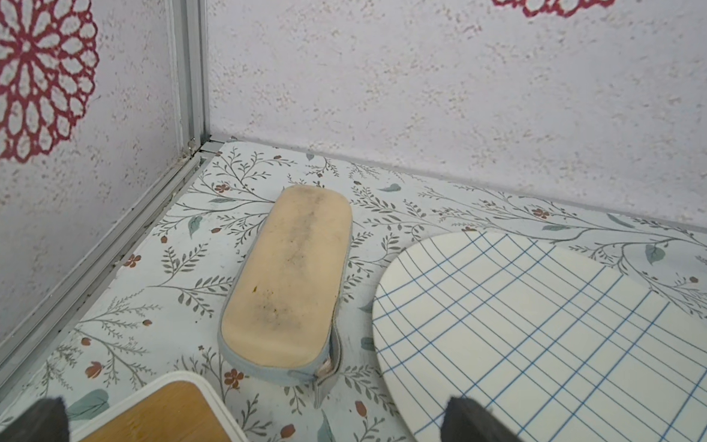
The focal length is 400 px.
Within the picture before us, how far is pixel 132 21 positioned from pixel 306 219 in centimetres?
27.8

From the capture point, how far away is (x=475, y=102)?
506mm

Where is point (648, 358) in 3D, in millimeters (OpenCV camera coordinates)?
(202, 90, 356)

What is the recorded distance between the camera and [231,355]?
0.834 feet

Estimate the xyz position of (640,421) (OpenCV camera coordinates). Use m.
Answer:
(0.171, 0.115, 0.313)

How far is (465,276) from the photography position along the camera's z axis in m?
0.385

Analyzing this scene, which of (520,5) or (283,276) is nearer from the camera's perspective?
(283,276)

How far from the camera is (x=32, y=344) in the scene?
291 millimetres

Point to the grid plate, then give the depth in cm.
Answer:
(586, 362), 33.9 cm

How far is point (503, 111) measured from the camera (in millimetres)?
509

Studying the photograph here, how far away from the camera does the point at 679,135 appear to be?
0.508m

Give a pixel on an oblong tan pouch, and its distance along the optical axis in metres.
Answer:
(291, 295), 0.275 metres

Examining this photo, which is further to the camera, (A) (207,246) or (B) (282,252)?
(A) (207,246)

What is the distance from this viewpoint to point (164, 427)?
180 millimetres

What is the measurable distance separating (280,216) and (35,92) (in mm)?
225

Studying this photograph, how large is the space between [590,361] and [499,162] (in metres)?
0.257

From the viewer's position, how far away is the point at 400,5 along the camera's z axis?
0.453 metres

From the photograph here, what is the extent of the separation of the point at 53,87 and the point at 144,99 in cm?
14.3

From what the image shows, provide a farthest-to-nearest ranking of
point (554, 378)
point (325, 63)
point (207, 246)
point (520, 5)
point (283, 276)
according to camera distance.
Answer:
point (325, 63) → point (520, 5) → point (207, 246) → point (554, 378) → point (283, 276)
